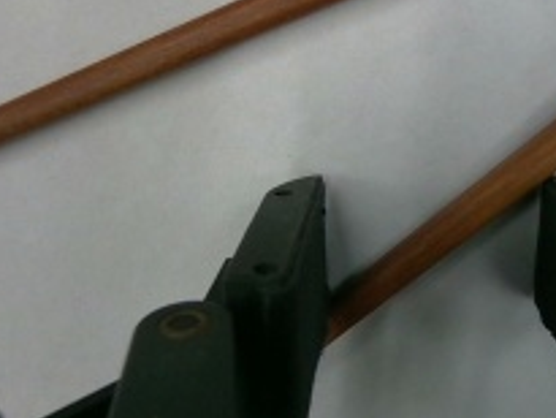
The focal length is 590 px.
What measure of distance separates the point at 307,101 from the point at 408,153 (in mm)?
20

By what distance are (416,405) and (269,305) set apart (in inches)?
2.33

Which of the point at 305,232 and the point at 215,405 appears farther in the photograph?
the point at 305,232

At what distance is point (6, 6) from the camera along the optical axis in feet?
0.362

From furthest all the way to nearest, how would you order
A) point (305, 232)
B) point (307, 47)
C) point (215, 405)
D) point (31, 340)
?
point (31, 340), point (307, 47), point (305, 232), point (215, 405)

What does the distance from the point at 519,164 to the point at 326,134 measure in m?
0.035

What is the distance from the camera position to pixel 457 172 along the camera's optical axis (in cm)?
10.2

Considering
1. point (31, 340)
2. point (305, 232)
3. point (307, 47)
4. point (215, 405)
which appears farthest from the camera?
point (31, 340)

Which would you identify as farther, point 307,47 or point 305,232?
point 307,47

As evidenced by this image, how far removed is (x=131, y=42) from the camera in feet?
0.353

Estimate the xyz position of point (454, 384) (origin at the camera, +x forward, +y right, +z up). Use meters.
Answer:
(0.110, 0.034, -0.033)

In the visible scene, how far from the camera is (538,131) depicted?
0.098 m

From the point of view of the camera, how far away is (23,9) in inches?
4.33

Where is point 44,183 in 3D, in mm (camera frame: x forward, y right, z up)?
(116, -41, 5)

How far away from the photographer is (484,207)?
0.100 meters

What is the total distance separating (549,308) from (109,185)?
0.260ft

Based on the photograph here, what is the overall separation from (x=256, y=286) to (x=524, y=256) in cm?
5.8

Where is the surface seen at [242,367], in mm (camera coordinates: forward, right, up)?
(70, -4, -18)

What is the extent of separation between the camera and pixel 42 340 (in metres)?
0.123

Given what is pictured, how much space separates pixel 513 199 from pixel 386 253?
0.082 ft

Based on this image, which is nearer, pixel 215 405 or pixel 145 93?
pixel 215 405

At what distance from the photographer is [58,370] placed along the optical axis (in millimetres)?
123

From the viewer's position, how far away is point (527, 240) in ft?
0.334
